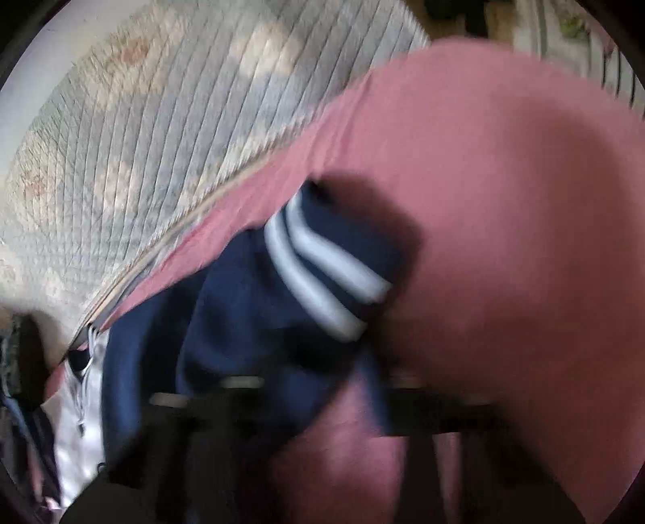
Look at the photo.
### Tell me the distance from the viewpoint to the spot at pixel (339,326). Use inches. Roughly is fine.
4

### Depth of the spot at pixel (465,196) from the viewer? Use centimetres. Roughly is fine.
10

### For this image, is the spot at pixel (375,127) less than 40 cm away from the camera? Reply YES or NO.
YES

